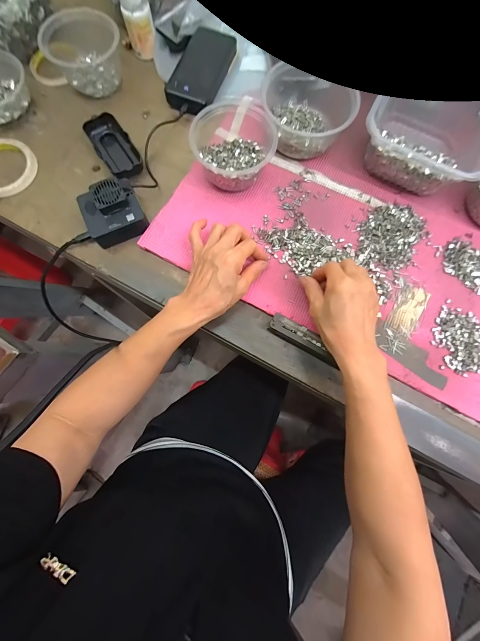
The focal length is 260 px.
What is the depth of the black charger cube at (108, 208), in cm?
37.2
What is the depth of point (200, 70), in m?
0.425
